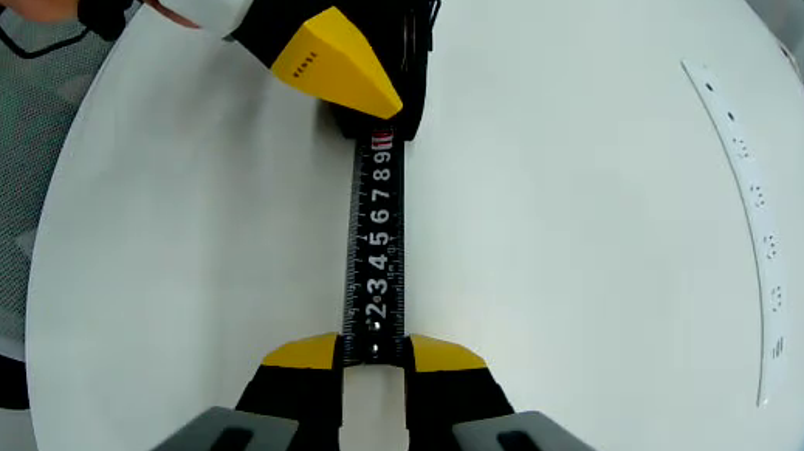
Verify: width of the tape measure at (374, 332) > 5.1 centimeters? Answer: no
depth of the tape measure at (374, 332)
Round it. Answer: about 11 centimeters
